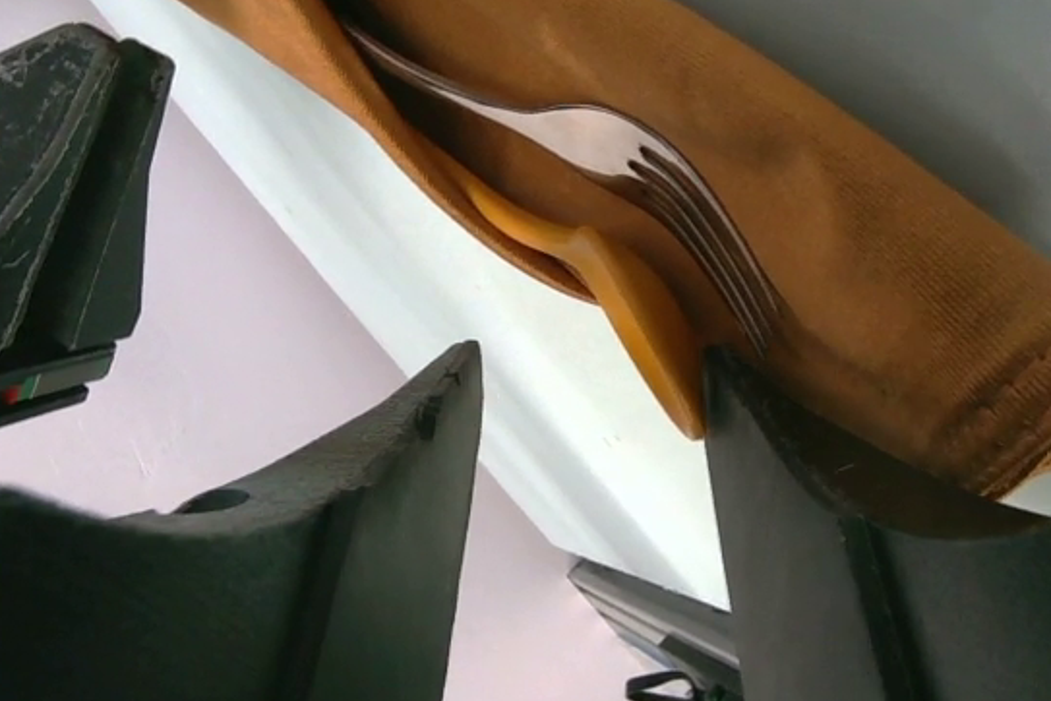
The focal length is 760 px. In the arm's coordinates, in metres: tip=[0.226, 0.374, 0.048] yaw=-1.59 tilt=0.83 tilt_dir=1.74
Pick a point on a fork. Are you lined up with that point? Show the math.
Fork: pixel (649, 173)
Going straight down, the gripper lands at: (703, 265)
Offset right in the image ~ -0.003 m
Offset up in the image ~ 0.041 m
Image right, in the arm's axes = (cos(yaw), sin(yaw)) = (cos(-1.59), sin(-1.59)) = (-0.019, -1.000)
Image up, in the arm's axes = (-sin(yaw), cos(yaw)) = (1.000, -0.019)
Move = offset right * image right + offset up * image up = -0.003 * (-0.019, -1.000) + 0.041 * (1.000, -0.019) = (0.041, 0.002) m
Target = tip + move = (0.226, 0.374) + (0.041, 0.002) = (0.267, 0.376) m
Distance to move = sqrt(0.041**2 + 0.002**2) = 0.041 m
Lined up (within 0.02 m)? 0.041 >= 0.02, so no
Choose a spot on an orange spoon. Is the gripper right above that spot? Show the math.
Orange spoon: pixel (620, 299)
Going straight down, the gripper lands at: (703, 265)
Offset right in the image ~ 0.002 m
Offset up in the image ~ 0.019 m, after correcting for the viewing angle (in raw pixels, the point is below the landing spot)
Image right, in the arm's axes = (cos(yaw), sin(yaw)) = (cos(-1.59), sin(-1.59)) = (-0.019, -1.000)
Image up, in the arm's axes = (-sin(yaw), cos(yaw)) = (1.000, -0.019)
Move = offset right * image right + offset up * image up = 0.002 * (-0.019, -1.000) + 0.019 * (1.000, -0.019) = (0.019, -0.002) m
Target = tip + move = (0.226, 0.374) + (0.019, -0.002) = (0.245, 0.372) m
Distance to move = sqrt(0.019**2 + (-0.002)**2) = 0.019 m
Lined up (within 0.02 m)? 0.019 < 0.02, so yes
